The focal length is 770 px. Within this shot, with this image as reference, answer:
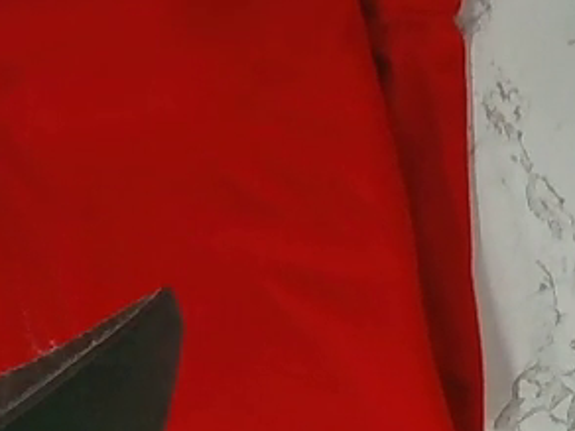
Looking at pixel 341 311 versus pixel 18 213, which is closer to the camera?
pixel 341 311

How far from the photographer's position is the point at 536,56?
229 mm

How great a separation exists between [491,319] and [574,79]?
0.295 feet

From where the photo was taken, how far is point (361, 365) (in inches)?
9.83

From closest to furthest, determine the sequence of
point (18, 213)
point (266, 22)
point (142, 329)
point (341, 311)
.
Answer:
point (142, 329)
point (266, 22)
point (341, 311)
point (18, 213)

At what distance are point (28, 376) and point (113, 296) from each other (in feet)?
0.609

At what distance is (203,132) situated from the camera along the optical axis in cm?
25.6

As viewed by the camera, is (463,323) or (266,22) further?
(463,323)

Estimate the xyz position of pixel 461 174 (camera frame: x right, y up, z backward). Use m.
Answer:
(0.057, 0.013, -0.246)

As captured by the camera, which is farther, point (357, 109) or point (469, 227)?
point (469, 227)

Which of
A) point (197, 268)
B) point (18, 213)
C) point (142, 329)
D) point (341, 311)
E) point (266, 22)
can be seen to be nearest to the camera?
point (142, 329)

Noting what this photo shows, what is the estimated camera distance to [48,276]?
305 millimetres

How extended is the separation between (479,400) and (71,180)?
165mm

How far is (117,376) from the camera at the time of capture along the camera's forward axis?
12.2 centimetres

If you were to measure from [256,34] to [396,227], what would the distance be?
71 mm

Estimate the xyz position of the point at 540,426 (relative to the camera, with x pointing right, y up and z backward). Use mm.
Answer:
(93, -78, -275)

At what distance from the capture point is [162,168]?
26.8 centimetres

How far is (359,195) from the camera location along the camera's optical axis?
23.3 centimetres

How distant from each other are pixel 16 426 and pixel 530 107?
0.187m

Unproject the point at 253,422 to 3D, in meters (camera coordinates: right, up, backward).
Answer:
(-0.012, -0.075, -0.285)

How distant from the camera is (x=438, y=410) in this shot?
0.245 m

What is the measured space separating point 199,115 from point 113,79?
0.030 m

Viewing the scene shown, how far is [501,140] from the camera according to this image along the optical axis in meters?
0.242
